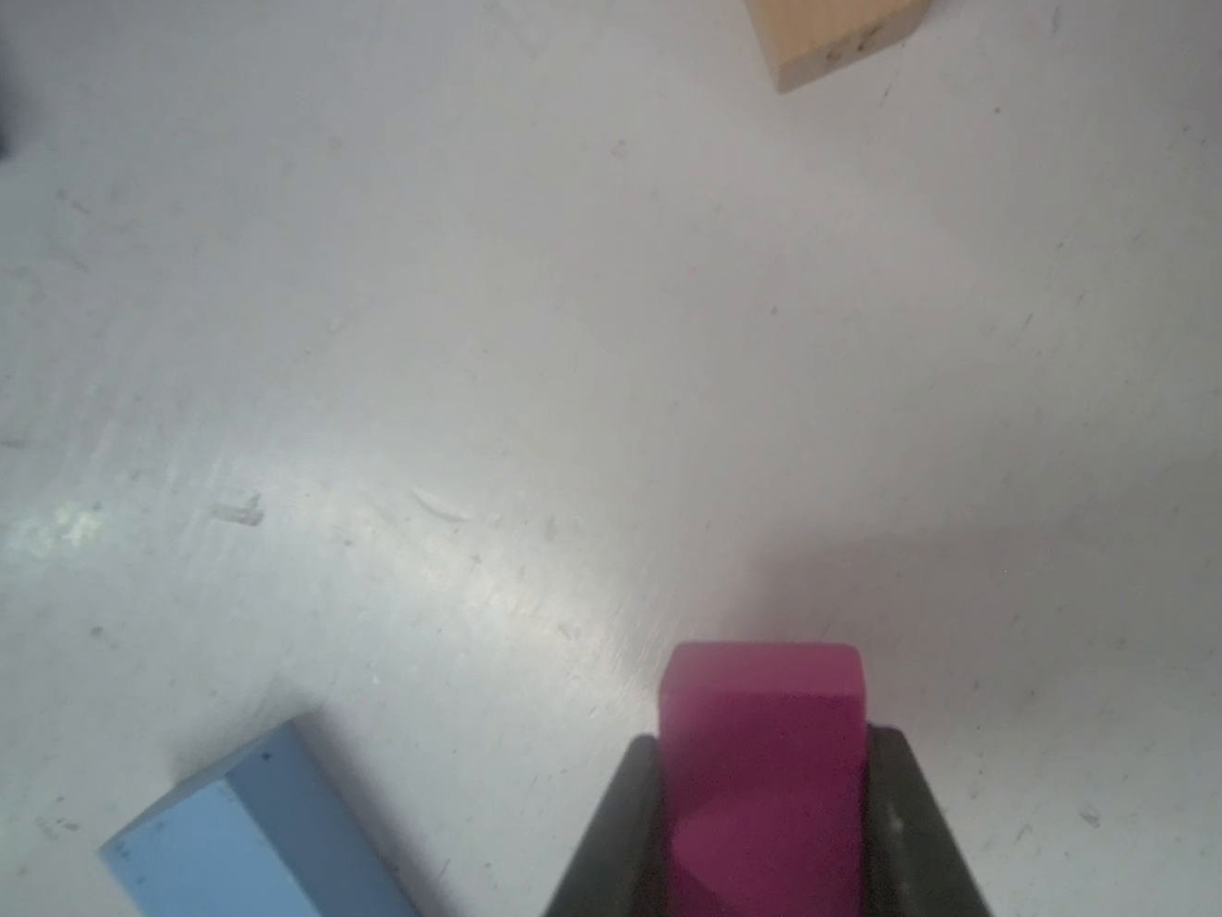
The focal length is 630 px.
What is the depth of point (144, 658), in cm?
11.2
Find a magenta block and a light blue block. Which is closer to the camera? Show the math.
Magenta block: pixel (760, 707), depth ≈ 7.9 cm
Light blue block: pixel (245, 854), depth ≈ 10.1 cm
Depths: 7.9 < 10.1
Closer to the camera: magenta block
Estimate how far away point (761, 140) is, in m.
0.102
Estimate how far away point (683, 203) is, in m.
0.103
